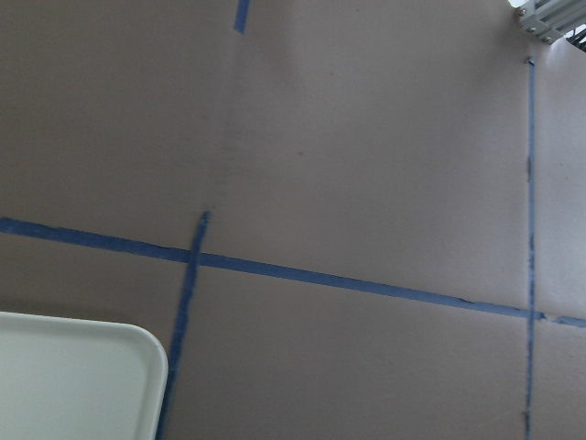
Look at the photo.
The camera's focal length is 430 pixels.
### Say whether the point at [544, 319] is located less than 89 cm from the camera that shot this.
yes

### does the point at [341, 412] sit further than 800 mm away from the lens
no

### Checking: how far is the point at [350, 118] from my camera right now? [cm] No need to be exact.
roughly 42 cm

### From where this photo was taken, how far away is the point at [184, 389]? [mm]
roughly 317 mm

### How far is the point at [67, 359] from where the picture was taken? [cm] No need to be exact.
roughly 29 cm

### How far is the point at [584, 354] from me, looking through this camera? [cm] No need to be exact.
roughly 53 cm

